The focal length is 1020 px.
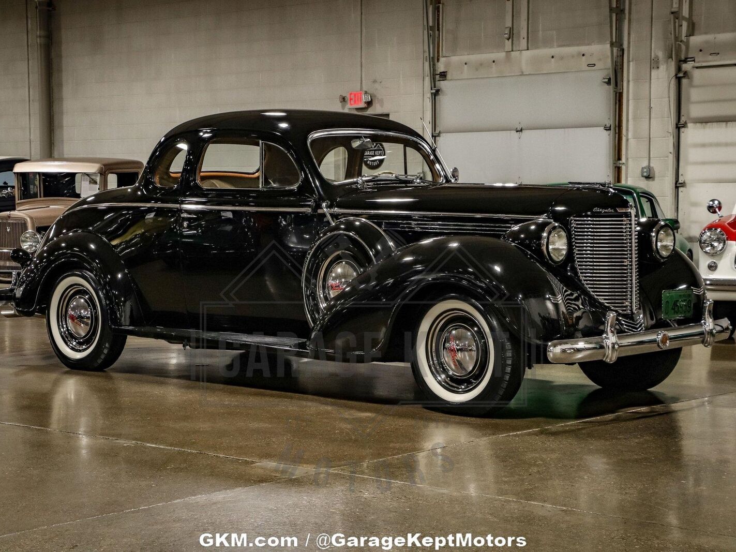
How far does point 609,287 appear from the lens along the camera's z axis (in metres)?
6.21

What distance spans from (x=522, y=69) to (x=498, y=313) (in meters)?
11.9

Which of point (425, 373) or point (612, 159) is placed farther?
point (612, 159)

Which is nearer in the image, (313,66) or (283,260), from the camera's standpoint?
(283,260)

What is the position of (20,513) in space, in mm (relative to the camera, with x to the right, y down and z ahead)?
(-1359, 930, 3983)

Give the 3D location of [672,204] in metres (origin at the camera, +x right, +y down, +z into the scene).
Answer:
(4.68, -1.11, 15.71)

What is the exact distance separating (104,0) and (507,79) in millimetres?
9310

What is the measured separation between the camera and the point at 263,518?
388cm

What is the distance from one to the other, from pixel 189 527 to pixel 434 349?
8.35ft

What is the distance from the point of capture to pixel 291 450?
508 centimetres

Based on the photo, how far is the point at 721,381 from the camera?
7353mm

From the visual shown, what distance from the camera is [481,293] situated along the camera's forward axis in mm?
5678

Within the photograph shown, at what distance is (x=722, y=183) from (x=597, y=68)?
264cm

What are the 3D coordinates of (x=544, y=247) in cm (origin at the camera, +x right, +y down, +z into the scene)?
(102, -16, 591)

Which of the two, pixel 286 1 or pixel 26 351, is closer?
pixel 26 351

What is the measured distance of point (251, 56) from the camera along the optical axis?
19.6m

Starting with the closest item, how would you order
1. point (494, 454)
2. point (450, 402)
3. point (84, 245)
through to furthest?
point (494, 454) < point (450, 402) < point (84, 245)

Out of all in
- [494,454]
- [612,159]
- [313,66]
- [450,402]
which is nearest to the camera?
[494,454]

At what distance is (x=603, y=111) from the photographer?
1611 cm

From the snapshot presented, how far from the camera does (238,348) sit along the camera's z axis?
684 centimetres

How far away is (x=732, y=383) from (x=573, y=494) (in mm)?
3435

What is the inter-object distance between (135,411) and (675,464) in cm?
313

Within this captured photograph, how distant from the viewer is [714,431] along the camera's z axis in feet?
18.3
